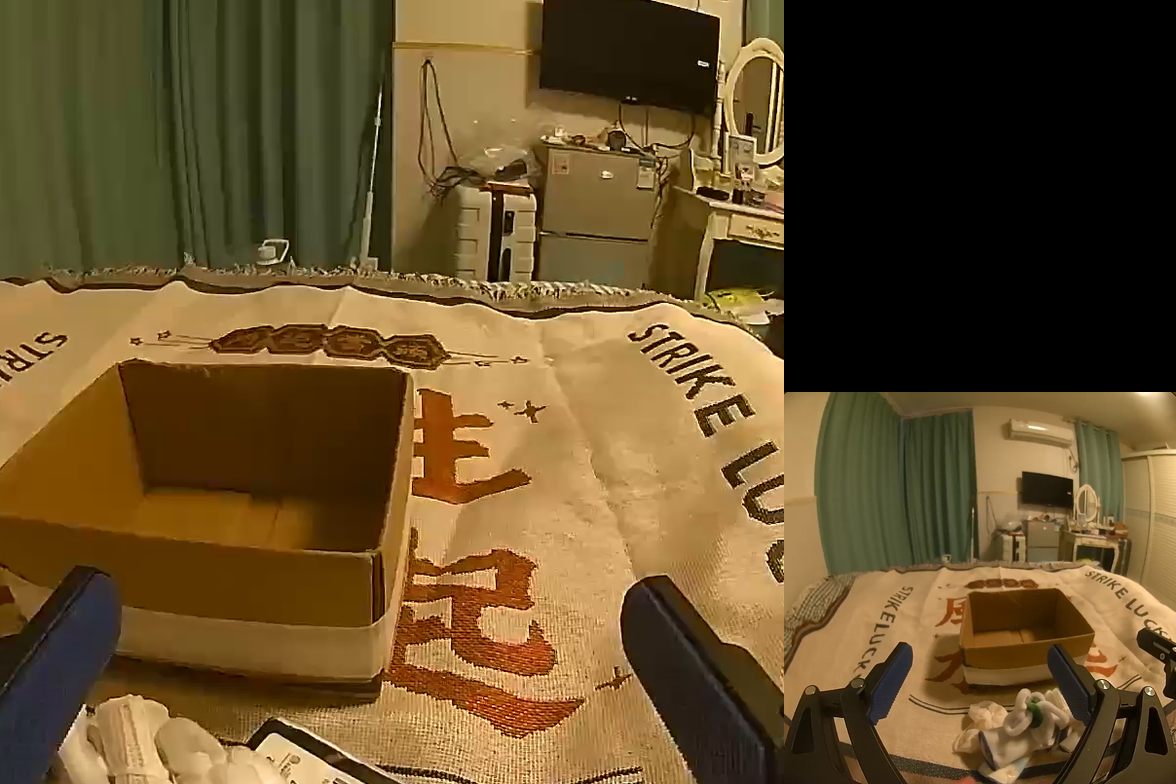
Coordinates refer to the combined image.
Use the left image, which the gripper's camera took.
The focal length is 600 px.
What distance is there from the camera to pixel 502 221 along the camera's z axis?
1889 mm

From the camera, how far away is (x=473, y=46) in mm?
1998

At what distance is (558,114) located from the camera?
2.064 metres

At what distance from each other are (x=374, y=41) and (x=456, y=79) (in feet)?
1.207

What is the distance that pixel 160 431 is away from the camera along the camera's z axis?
0.428m

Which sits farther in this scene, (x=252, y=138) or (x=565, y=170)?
(x=252, y=138)

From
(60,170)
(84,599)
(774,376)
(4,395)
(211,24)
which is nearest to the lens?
(84,599)

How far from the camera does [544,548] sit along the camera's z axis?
38.7 centimetres

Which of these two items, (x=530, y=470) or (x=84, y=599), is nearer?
(x=84, y=599)

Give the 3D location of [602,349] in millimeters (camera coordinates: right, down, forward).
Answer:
(224, -46, 613)

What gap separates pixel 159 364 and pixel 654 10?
2310mm

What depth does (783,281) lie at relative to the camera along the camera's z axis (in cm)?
213.1

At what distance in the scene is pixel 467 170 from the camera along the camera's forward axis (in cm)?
212.1

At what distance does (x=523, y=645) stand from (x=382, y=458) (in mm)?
164

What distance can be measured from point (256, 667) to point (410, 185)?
2.202 m

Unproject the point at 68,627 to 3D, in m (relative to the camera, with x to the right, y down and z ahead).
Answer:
(-0.053, 0.038, 0.082)

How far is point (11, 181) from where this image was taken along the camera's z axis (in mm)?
1284

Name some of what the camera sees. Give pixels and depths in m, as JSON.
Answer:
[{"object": "small fridge", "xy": [598, 214], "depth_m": 1.919}, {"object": "dressing table", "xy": [773, 234], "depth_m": 1.800}]
